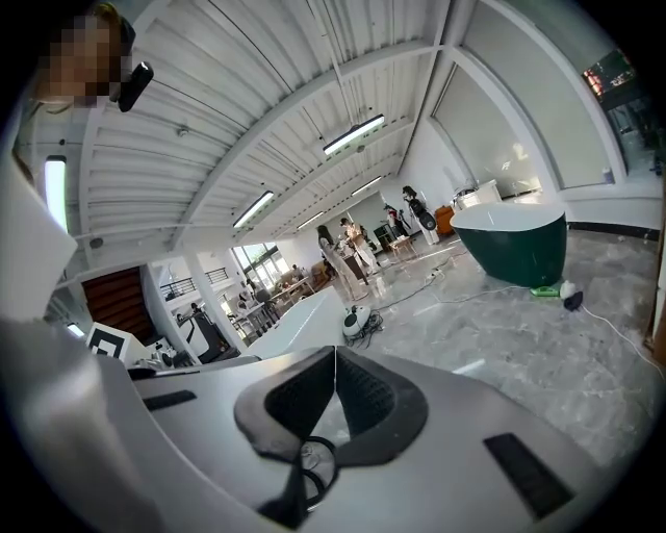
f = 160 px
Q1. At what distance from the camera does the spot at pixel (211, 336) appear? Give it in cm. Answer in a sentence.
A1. The camera is 277 centimetres from the spot at pixel (211, 336).

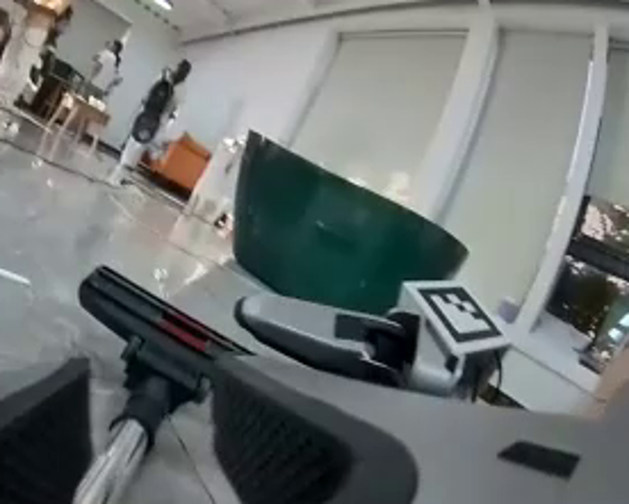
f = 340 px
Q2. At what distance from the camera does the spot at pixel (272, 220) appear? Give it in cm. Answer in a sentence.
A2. The camera is 154 centimetres from the spot at pixel (272, 220).

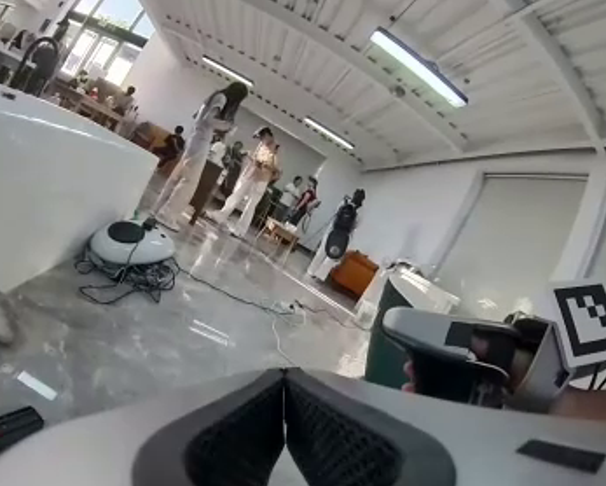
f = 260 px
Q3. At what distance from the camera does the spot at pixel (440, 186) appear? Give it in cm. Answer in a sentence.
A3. The camera is 388 centimetres from the spot at pixel (440, 186).

